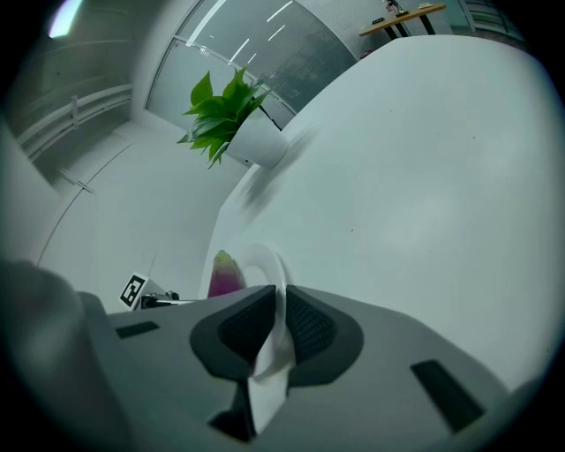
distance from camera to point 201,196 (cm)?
147 cm
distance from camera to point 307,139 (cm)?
21 cm
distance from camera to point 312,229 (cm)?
12 cm
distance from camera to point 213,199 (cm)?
157 cm
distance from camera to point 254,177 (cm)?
36 cm
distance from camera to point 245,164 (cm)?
213 cm
